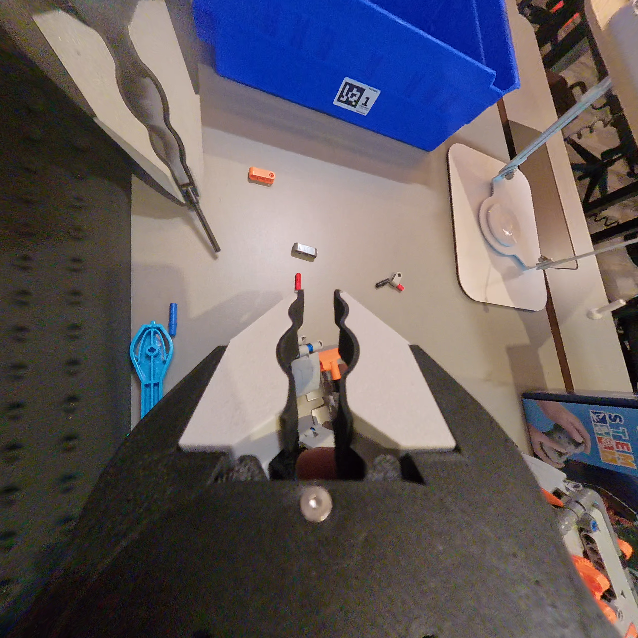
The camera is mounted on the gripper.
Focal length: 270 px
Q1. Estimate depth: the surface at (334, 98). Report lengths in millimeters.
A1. ~277 millimeters.

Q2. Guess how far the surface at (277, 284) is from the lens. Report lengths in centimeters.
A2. ~24 centimeters.

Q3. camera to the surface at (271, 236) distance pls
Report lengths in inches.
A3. ~10 inches.

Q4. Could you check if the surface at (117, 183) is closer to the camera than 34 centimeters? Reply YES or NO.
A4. YES.

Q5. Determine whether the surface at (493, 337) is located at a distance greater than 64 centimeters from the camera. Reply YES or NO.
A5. NO.

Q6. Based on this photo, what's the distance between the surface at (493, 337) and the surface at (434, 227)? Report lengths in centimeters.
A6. ~16 centimeters.

